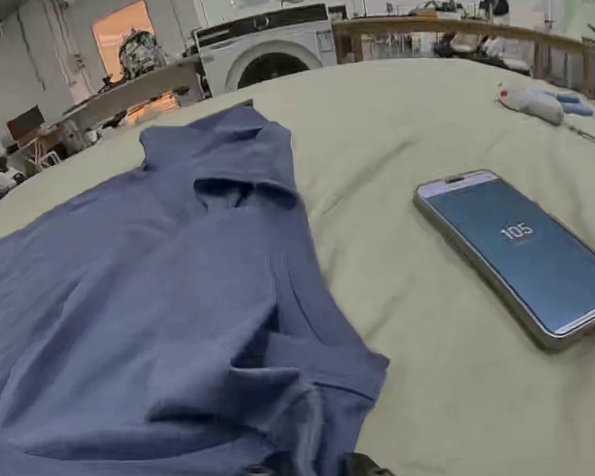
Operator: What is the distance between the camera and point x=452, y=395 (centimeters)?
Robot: I'd say 11.2 cm.
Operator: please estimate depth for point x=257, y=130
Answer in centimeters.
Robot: 39.6 cm.
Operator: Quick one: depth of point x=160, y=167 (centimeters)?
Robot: It's about 39.6 cm away.
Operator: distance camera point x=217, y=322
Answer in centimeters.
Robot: Roughly 15.2 cm.
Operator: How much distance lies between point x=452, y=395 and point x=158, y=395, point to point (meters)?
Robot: Roughly 0.119 m.
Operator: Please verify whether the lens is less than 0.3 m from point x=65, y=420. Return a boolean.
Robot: true
